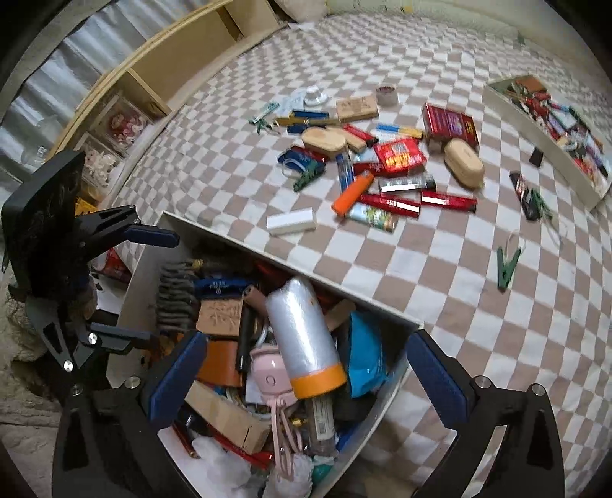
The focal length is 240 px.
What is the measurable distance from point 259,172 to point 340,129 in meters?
0.163

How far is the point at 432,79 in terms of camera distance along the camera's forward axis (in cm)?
35.2

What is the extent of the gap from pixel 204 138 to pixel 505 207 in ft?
2.042

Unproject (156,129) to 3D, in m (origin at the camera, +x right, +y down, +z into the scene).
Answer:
(-0.511, -0.450, 0.575)

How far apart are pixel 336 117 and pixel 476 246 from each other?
312mm

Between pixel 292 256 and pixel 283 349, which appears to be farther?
pixel 292 256

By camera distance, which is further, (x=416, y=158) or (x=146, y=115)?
(x=146, y=115)

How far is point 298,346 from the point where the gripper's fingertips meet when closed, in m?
0.037

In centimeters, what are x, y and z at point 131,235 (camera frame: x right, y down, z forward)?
(-16.9, -2.7, 17.7)

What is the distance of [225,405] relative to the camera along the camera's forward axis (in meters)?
0.200

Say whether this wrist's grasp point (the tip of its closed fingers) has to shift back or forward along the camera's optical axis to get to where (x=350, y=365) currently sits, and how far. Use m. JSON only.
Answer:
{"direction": "forward", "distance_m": 0.033}

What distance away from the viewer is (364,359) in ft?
0.537

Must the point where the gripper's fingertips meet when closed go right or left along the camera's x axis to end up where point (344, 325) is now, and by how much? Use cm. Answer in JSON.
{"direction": "right", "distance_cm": 3.0}

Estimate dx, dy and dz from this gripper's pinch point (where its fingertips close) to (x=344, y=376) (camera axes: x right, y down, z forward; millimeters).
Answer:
(25, 45, 27)

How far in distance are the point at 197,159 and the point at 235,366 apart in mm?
460

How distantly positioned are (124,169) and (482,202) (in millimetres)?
938

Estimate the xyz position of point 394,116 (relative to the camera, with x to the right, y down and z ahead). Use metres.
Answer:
(0.156, -0.268, 0.348)

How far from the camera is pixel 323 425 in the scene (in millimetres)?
179

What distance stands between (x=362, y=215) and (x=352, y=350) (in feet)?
0.601

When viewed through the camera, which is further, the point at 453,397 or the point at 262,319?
the point at 262,319

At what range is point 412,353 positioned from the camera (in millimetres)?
101

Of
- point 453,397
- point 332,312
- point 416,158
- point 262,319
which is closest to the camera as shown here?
point 453,397

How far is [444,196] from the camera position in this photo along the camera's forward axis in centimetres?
26.4

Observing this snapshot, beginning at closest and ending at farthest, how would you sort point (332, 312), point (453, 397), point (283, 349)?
point (453, 397)
point (283, 349)
point (332, 312)

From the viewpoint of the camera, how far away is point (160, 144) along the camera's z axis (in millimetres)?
549

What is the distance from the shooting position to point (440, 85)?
0.341 meters

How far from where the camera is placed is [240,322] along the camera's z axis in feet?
0.717
